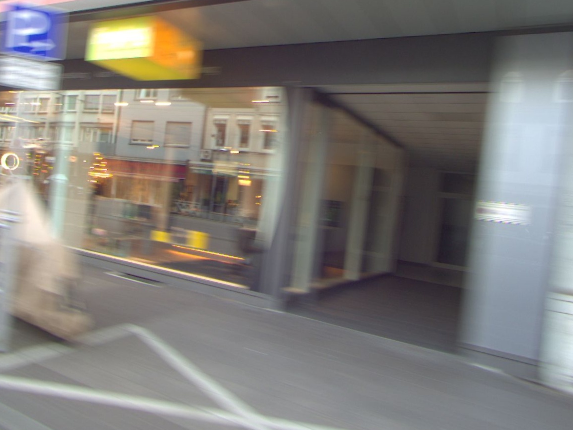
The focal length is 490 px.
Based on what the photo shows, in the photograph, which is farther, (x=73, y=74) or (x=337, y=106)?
(x=73, y=74)

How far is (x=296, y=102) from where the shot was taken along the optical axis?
6583 mm

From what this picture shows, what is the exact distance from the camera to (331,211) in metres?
15.3

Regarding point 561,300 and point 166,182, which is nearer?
point 561,300

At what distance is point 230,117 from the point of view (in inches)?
401

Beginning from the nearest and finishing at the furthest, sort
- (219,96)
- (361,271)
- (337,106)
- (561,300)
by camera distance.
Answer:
(561,300)
(337,106)
(219,96)
(361,271)

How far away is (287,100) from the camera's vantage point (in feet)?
21.7

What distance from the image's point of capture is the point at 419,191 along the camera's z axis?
52.2 feet

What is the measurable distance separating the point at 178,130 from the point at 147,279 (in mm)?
6410

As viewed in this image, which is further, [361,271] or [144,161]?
[144,161]

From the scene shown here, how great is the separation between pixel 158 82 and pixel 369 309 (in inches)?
185

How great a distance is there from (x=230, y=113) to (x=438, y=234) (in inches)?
352

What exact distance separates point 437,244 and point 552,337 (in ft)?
36.2

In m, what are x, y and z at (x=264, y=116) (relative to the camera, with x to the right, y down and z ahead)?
(-0.46, -1.87, 9.60)

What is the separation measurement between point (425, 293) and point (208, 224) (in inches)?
180

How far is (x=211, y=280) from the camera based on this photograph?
7988 mm

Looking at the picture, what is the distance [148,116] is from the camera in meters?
11.0

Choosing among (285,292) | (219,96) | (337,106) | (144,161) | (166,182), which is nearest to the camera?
(285,292)

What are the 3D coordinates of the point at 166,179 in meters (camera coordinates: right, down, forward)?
(-3.68, -1.05, 14.72)

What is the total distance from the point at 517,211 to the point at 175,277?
461 centimetres

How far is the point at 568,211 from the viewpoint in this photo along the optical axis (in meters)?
5.24

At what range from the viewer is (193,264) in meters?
9.45

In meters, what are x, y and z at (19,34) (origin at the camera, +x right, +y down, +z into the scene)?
(-2.22, -1.44, 3.84)
